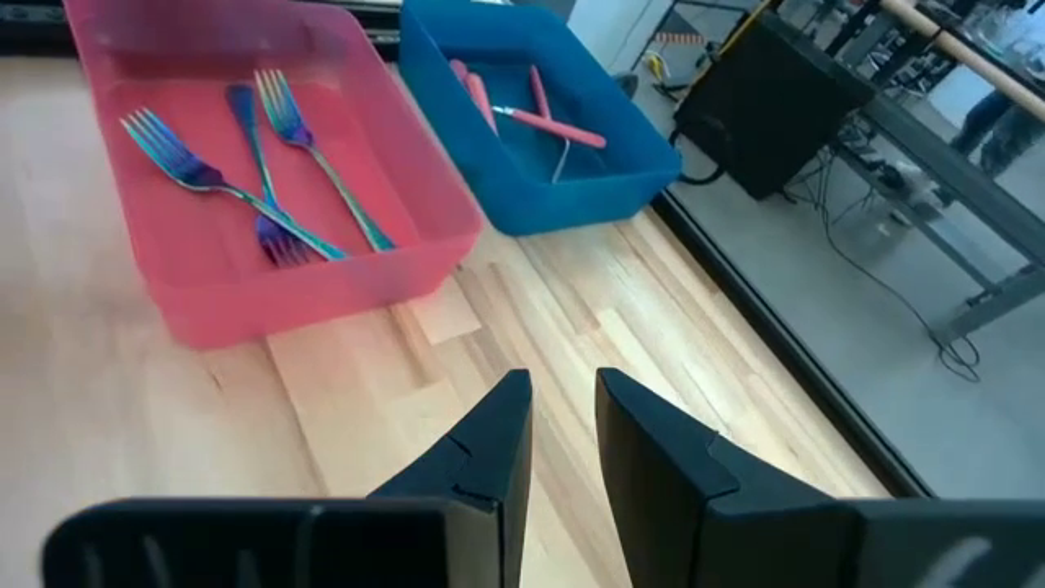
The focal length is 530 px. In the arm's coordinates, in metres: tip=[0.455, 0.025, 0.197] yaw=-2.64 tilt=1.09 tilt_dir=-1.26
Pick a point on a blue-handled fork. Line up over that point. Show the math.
Blue-handled fork: at (273, 89)
Going straight down, the gripper lands: below the image
Error right in the image ≈ -0.153 m
Error up in the image ≈ 0.336 m
Image right, in the arm's axes = (cos(yaw), sin(yaw)) = (cos(-2.64), sin(-2.64)) = (-0.877, -0.481)
Image up, in the arm's axes = (-sin(yaw), cos(yaw)) = (0.481, -0.877)
Move = error right × image right + error up × image up = -0.153 × (-0.877, -0.481) + 0.336 × (0.481, -0.877) = (0.296, -0.221) m
Goal = tip + move = (0.455, 0.025) + (0.296, -0.221) = (0.751, -0.196) m
Distance to move = √(0.296² + (-0.221)²) = 0.369 m
Lined up before the move (within 0.02 m)? 0.369 ≥ 0.02, so no
